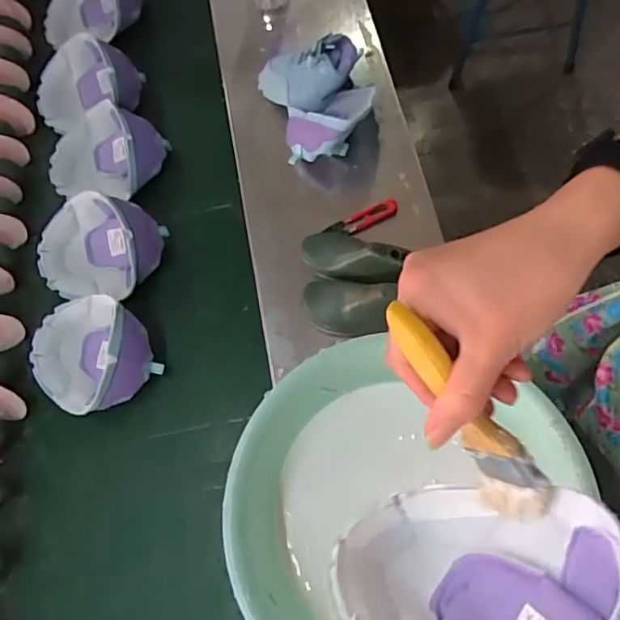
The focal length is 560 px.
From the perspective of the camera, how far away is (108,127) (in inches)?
31.60

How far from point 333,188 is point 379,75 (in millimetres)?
182

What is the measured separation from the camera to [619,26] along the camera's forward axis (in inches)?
61.37

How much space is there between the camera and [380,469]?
0.568 m

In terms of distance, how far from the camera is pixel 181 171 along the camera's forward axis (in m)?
0.808

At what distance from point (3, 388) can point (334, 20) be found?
74.5 cm

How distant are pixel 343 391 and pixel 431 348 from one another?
31.4cm

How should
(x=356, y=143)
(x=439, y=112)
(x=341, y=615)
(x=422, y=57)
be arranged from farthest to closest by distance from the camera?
(x=422, y=57), (x=439, y=112), (x=356, y=143), (x=341, y=615)

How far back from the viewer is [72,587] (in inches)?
24.46

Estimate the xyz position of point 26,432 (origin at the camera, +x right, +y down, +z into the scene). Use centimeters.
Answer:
(-35.7, 15.4, 70.1)

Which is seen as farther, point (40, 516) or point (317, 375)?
point (40, 516)

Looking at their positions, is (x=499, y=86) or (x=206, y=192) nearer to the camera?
(x=206, y=192)

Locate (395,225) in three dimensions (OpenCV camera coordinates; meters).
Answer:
(0.108, -0.107, 0.702)

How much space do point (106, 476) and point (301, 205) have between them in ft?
1.395

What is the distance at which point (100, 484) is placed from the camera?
0.666 meters

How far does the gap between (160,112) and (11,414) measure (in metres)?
0.476

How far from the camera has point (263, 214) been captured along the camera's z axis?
753 millimetres

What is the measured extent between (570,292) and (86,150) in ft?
2.444

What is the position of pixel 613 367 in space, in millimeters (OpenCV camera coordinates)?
(264, 50, 484)

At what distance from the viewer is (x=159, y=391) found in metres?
0.689

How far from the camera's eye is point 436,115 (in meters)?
1.584

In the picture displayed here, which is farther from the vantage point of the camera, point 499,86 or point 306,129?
point 499,86

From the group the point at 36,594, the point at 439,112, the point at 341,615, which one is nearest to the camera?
the point at 341,615
